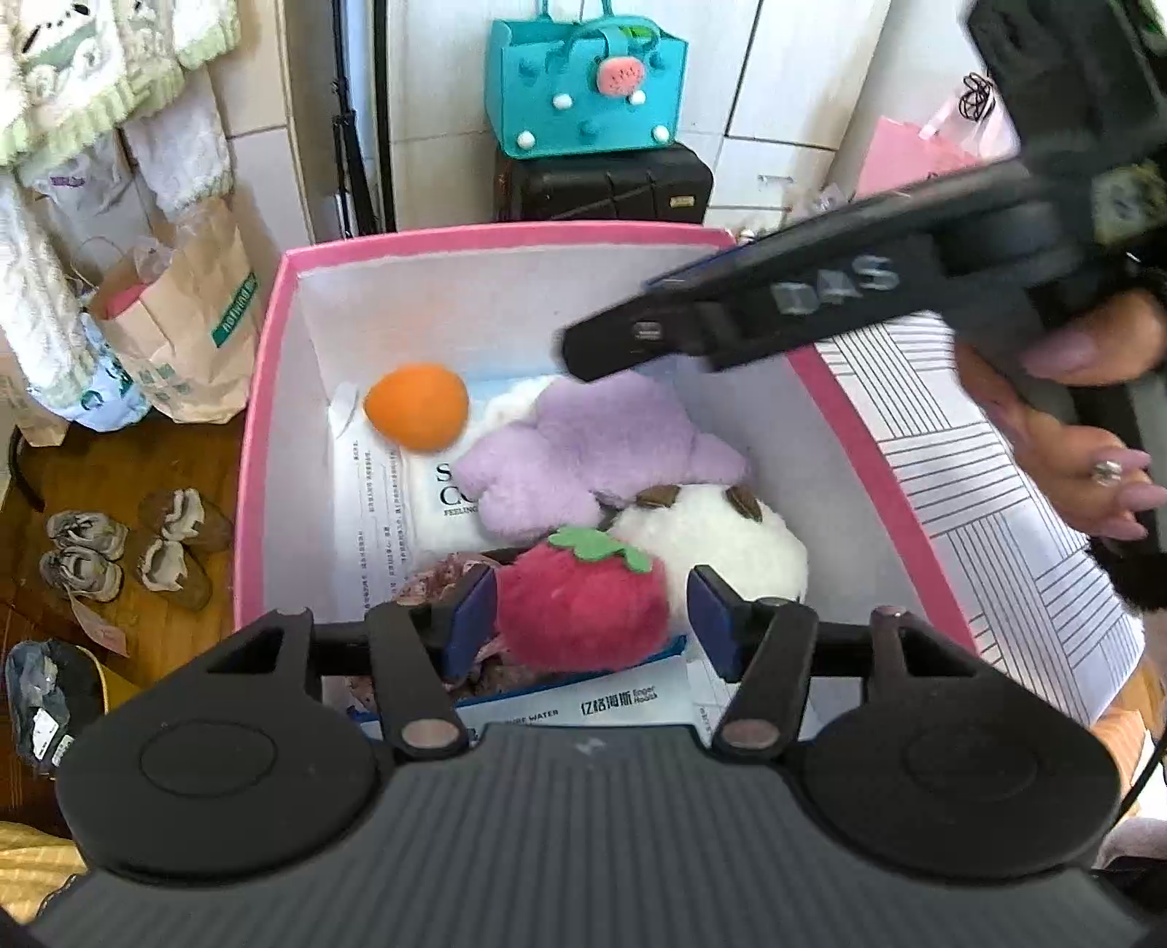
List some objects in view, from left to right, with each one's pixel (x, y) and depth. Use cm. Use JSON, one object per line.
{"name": "brown paper bag", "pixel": [189, 342], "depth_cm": 69.4}
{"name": "orange makeup sponge", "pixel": [422, 408], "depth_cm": 22.9}
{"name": "pink white storage box", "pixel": [486, 302], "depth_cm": 24.3}
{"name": "red plush strawberry", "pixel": [582, 599], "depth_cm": 15.8}
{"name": "turquoise handbag", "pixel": [609, 82], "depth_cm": 65.6}
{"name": "purple plush toy", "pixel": [610, 440], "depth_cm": 22.4}
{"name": "black suitcase", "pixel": [672, 184], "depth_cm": 81.2}
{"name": "white plush toy", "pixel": [750, 546], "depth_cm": 18.7}
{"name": "pink paper bag", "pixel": [900, 154], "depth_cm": 83.2}

